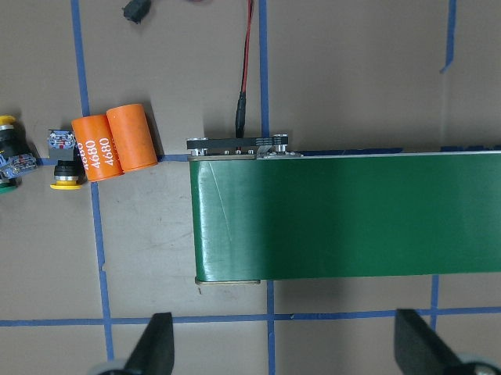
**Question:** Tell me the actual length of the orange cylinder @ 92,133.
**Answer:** Around 8 cm.

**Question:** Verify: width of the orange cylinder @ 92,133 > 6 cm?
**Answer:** Nope.

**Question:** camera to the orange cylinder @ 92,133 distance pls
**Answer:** Around 45 cm.

